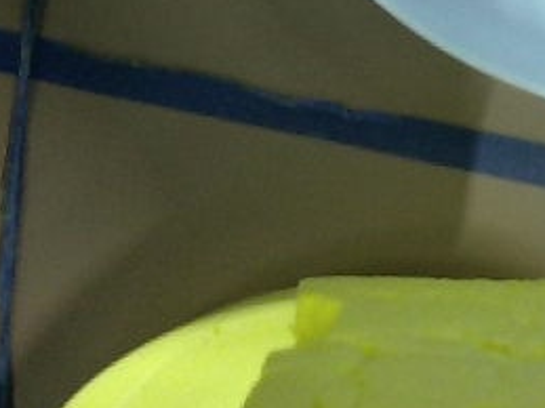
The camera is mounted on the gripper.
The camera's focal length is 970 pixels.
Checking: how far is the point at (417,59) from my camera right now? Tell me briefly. 20.2 centimetres, roughly.
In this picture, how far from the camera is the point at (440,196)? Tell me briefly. It's about 21.4 centimetres away.
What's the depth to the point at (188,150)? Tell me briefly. The point at (188,150) sits about 22.2 centimetres away.
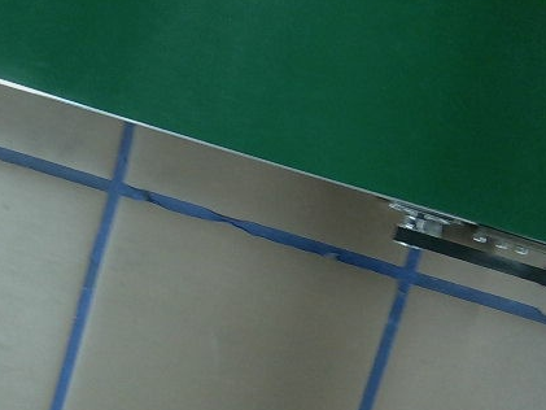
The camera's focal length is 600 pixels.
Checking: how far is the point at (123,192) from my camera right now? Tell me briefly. 47.2 centimetres, roughly.
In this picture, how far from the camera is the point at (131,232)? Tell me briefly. It's about 47.3 centimetres away.
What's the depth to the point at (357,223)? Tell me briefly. The point at (357,223) sits about 47.4 centimetres away.
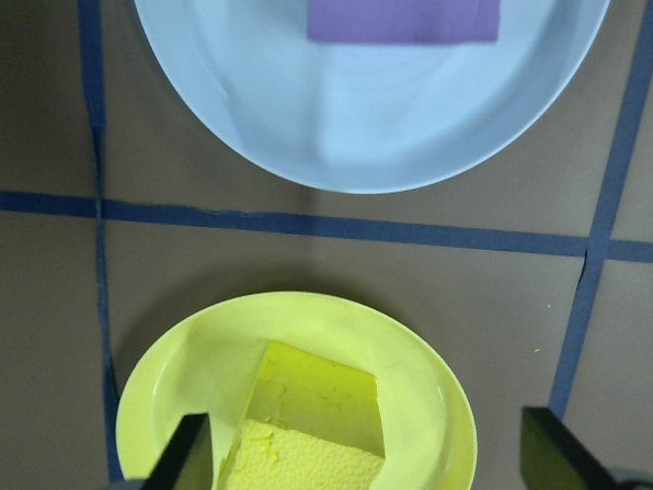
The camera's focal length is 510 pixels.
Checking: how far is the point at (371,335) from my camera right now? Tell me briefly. 26.6 centimetres, roughly.
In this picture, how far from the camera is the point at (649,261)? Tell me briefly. It's about 25.4 centimetres away.
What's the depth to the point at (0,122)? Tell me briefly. The point at (0,122) sits about 24.3 centimetres away.
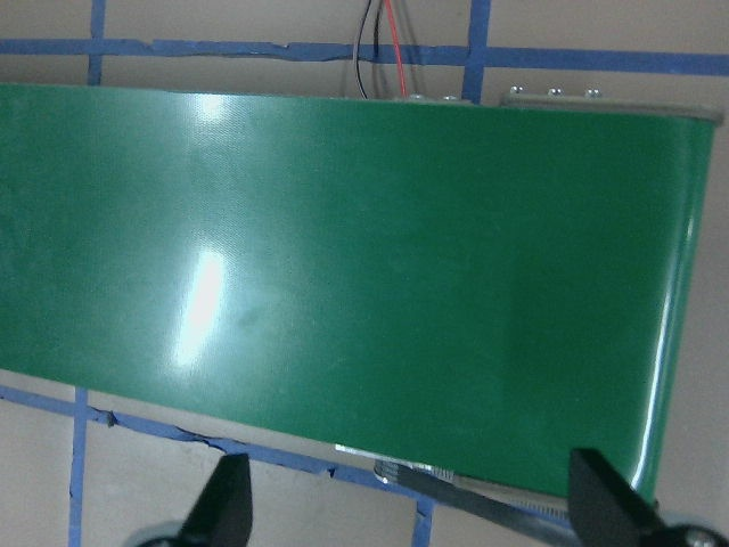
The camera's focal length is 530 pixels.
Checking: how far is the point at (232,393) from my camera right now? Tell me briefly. 24.4 centimetres, roughly.
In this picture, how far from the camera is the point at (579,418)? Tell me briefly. It's about 20.7 centimetres away.
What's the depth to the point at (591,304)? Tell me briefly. The point at (591,304) sits about 20.3 centimetres away.
